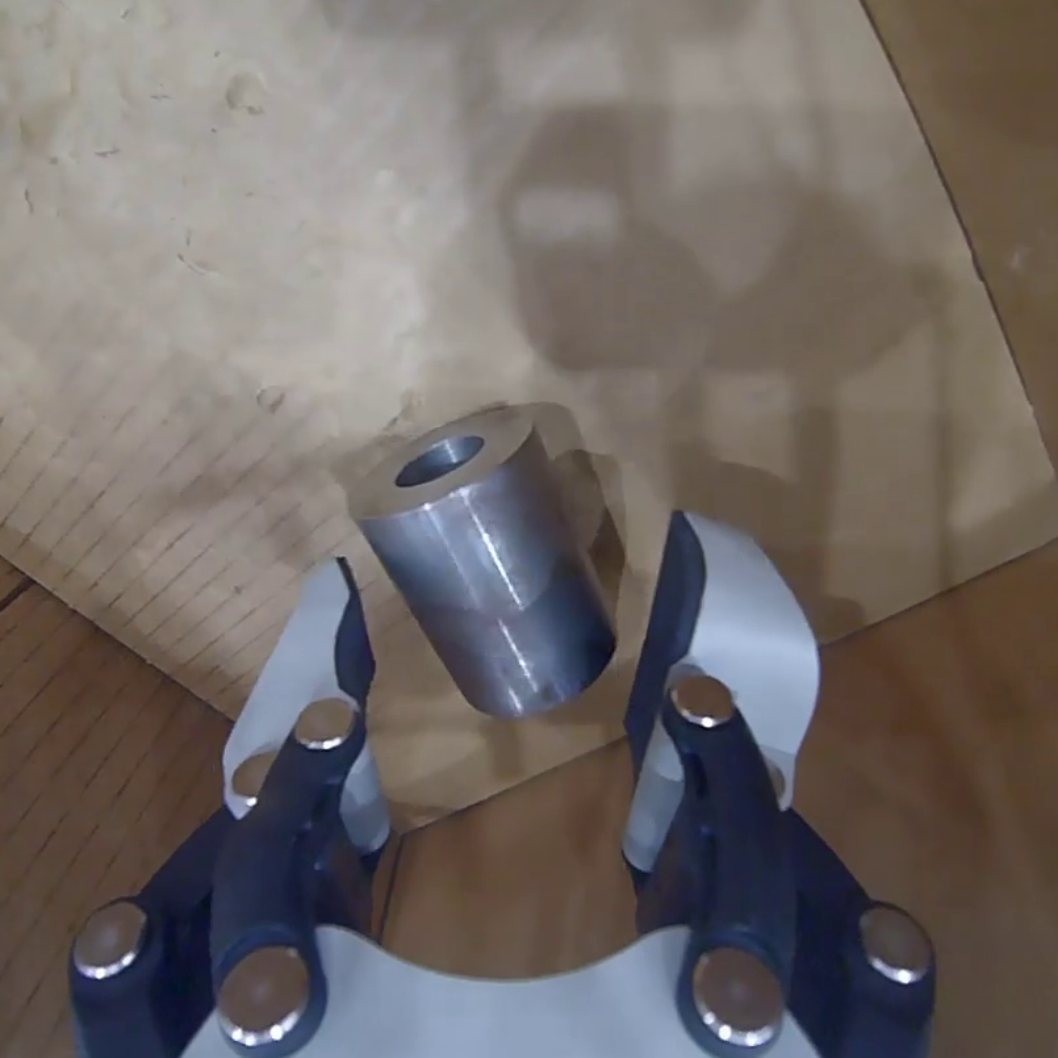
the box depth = 11 centimetres.
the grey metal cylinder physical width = 3 centimetres.
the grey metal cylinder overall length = 6 centimetres.
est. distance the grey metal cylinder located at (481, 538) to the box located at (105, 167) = 10 centimetres.
